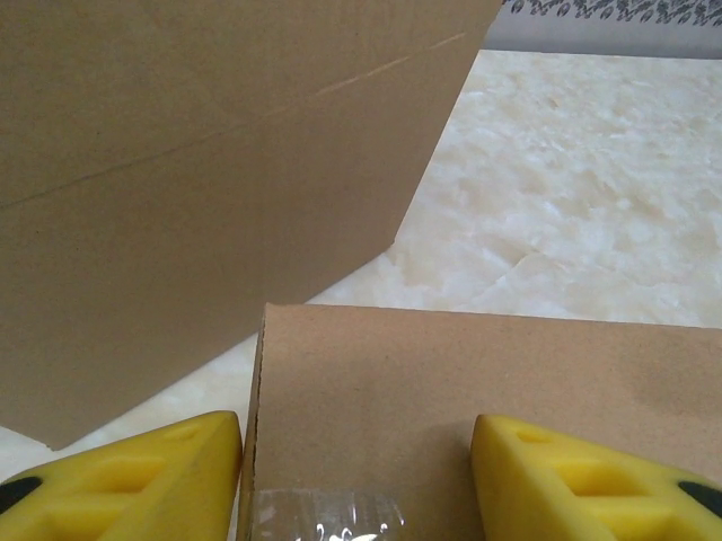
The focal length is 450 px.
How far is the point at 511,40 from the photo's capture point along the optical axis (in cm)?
48.7

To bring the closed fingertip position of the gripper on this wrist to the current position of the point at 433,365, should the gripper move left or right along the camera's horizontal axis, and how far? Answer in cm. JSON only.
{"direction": "right", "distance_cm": 1.8}

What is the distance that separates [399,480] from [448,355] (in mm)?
31

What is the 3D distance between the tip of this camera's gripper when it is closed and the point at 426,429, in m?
0.015

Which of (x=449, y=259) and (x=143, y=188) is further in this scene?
(x=449, y=259)

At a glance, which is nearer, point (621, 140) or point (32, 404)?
point (32, 404)

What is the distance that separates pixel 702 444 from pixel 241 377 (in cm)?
21.2

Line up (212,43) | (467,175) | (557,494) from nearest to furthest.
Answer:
(557,494)
(212,43)
(467,175)

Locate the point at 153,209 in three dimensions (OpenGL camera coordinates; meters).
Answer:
(-0.060, 0.020, -0.132)

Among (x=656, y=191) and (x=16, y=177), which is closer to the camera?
(x=16, y=177)

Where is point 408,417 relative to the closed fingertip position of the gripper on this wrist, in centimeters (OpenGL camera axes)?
(1.1, 0.3, -0.3)

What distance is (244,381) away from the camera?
0.255 m

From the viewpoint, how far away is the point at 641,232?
386 millimetres

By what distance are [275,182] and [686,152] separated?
0.492 metres

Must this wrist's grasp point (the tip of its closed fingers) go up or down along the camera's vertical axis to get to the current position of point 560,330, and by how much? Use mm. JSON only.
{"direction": "up", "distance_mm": 19}

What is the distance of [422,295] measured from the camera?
30.8 cm

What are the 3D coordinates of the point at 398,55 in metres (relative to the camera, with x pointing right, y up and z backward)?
(0.016, 0.077, -0.155)

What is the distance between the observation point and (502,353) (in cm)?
11.0

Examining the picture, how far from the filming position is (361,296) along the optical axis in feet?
0.977

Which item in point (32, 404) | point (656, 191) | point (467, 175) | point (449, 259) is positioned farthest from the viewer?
point (656, 191)

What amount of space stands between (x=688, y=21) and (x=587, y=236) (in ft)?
1.253

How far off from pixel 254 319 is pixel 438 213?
6.82 inches

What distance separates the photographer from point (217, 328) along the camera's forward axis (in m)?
0.225

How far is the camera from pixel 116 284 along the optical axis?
14.7 centimetres

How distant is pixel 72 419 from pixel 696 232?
1.632 ft

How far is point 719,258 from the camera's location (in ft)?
1.280

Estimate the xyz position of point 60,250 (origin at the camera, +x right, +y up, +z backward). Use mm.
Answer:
(-81, 7, -121)
